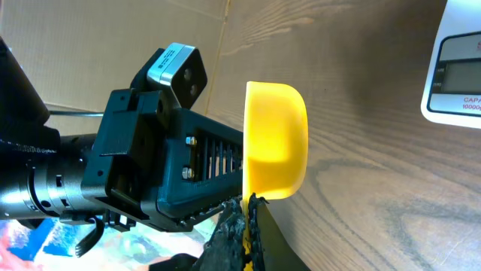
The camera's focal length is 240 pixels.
Question: The scale at (452,96) sits on which side of the fingers, left or right?
Answer: right

Question: Tell me the up/down offset of the scale at (452,96) relative to the end effector's line of sight in the wrist image. Measure in cm.
Answer: up 2.4

Question: From the fingertips, how far forward (along the gripper axis) is the scale at (452,96) (cm)? Leave out the unit.
Answer: 9.8

